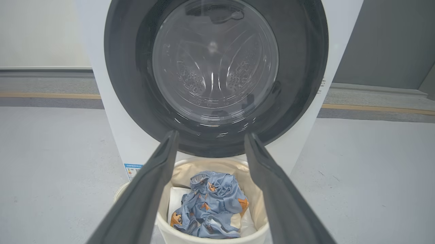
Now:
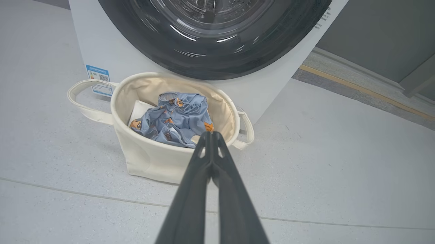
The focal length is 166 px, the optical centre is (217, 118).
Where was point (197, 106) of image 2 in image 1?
[228, 187]
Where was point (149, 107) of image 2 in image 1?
[183, 192]
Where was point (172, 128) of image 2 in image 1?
[211, 221]
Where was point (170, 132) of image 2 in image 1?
[211, 225]
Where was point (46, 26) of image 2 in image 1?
[84, 128]
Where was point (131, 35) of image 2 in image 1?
[161, 136]
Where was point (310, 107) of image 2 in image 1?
[337, 143]
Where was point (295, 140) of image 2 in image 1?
[334, 185]
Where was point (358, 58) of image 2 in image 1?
[364, 80]
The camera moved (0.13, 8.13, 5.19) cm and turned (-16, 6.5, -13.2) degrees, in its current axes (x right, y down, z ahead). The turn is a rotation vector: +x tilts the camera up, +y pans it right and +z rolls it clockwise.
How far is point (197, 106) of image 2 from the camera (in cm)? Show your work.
Same point in image 1: (228, 187)
Lens distortion: small
With the camera's turn undone = (228, 187) rotated by (16, -6.5, 13.2) degrees = (199, 136)
Parallax in y = 136 - 106 = 30 px
Pixels from centre = 136 - 118 = 18 px
Depth = (focal length * move down - pixels from centre * move ahead) / parallax = (166 * 8.13 - 18 * 5.19) / 30 = (1349.58 - 93.42) / 30 = 1256.16 / 30 = 41.9 cm
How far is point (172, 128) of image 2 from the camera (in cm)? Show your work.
Same point in image 1: (211, 221)
Lens distortion: small
With the camera's turn undone = (211, 221) rotated by (16, -6.5, 13.2) degrees = (178, 161)
Parallax in y = 161 - 128 = 33 px
Pixels from centre = 161 - 118 = 43 px
Depth = (focal length * move down - pixels from centre * move ahead) / parallax = (166 * 8.13 - 43 * 5.19) / 33 = (1349.58 - 223.17) / 33 = 1126.41 / 33 = 34.1 cm
